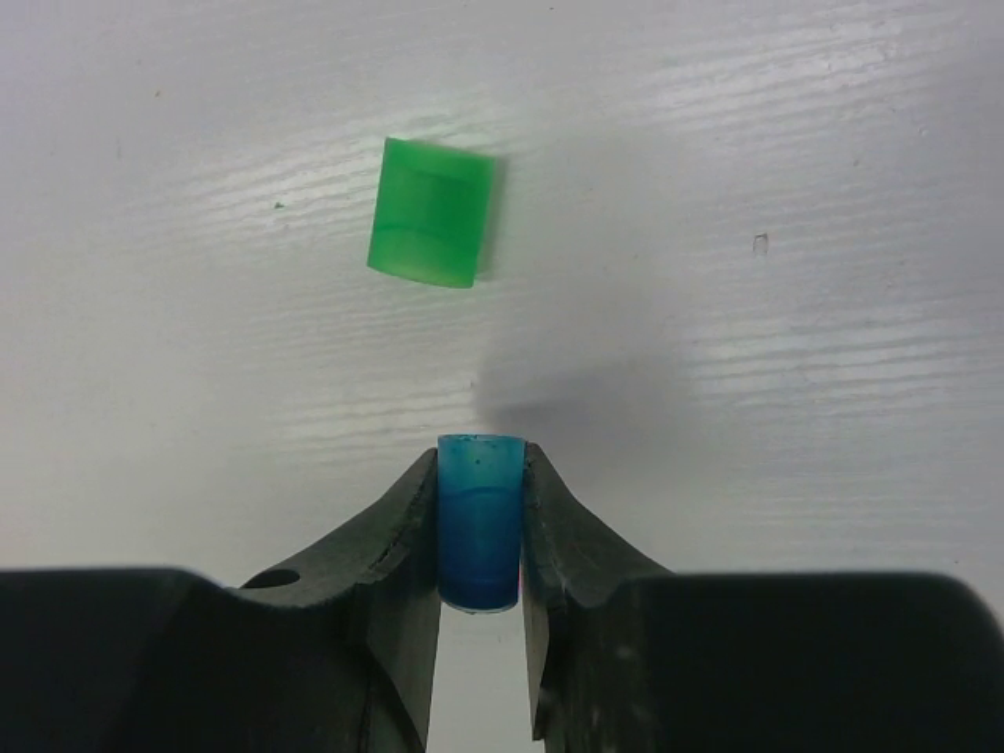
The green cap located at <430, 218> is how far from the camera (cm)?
Close to 14.4 cm.

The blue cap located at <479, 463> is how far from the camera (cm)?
Close to 12.3 cm.

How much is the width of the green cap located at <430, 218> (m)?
0.026 m wide.

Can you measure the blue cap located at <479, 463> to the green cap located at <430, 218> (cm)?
Around 5.9 cm, point to point.

